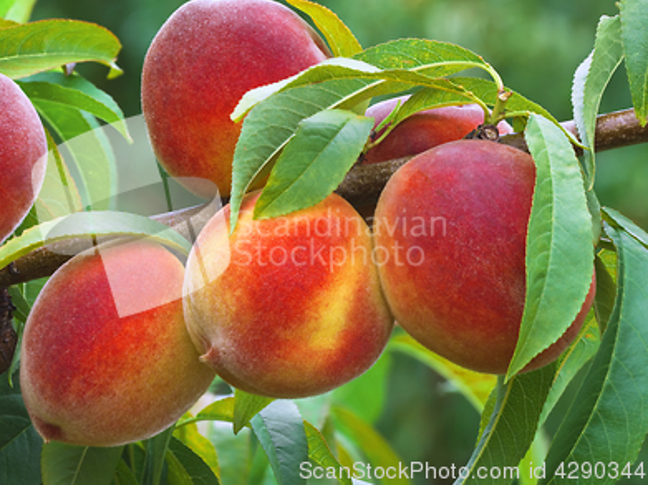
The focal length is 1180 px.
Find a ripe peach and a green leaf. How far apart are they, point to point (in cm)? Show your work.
Ripe peach: at (461, 252), depth ≈ 35.7 cm
Green leaf: at (554, 242), depth ≈ 33.0 cm
Gap in the image plane ≈ 2.1 cm
Depth gap = 35.7 − 33.0 = 2.7 cm
Distance = √(gap in the image plane² + depth gap²) = √(2.1² + 2.7²) = 3.4 cm
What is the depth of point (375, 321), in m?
0.384
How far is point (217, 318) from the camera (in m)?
0.373
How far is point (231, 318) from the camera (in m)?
0.371
